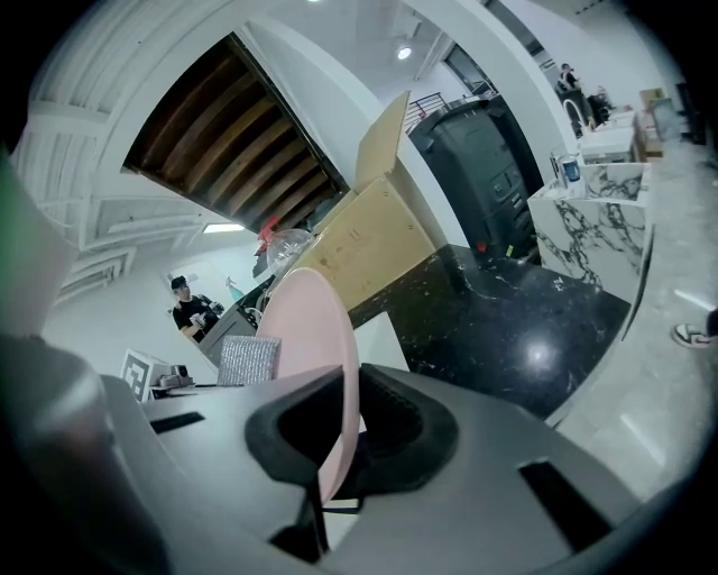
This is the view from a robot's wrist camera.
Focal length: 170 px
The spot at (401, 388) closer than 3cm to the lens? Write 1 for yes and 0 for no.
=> 0
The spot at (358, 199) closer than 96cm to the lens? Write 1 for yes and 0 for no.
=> 1
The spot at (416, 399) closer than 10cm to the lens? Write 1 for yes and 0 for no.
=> 1
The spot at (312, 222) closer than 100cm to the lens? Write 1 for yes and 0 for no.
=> 0
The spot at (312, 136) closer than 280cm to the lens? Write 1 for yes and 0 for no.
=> 1
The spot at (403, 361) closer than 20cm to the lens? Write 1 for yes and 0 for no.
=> 0
